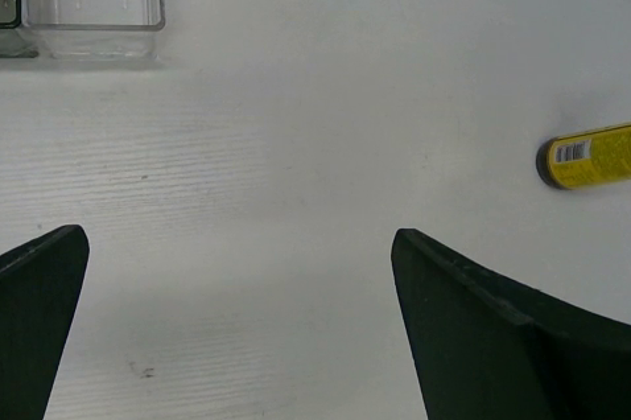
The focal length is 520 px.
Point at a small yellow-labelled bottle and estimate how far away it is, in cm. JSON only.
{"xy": [601, 151], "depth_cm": 35.3}
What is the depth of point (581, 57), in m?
0.436
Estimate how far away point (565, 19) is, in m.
0.437
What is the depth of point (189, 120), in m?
0.363
